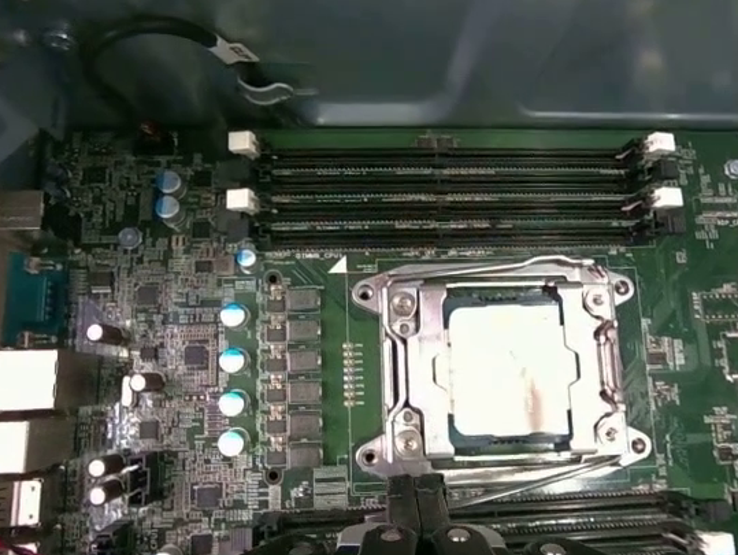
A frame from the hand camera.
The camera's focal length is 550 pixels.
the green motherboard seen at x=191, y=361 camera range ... 186 mm
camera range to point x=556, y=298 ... 191 mm
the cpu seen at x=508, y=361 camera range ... 184 mm
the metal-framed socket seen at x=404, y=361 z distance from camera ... 186 mm
